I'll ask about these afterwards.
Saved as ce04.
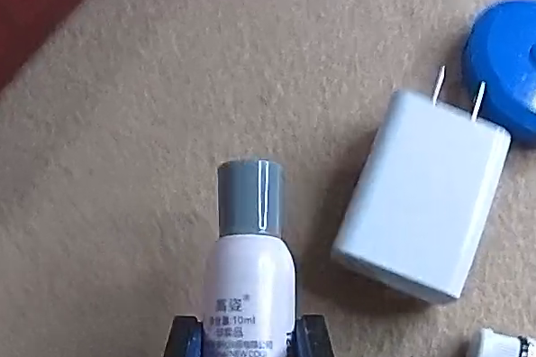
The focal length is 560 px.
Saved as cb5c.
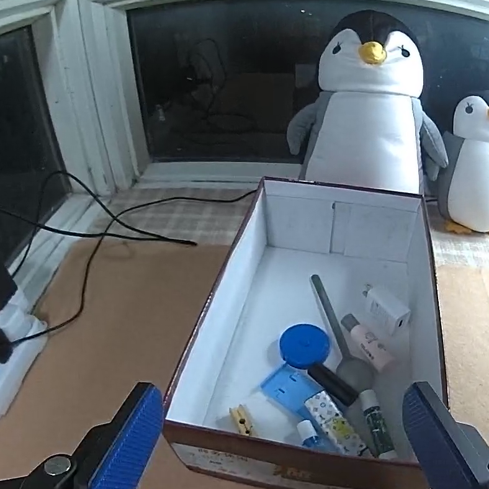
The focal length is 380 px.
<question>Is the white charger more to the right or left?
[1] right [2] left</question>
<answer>1</answer>
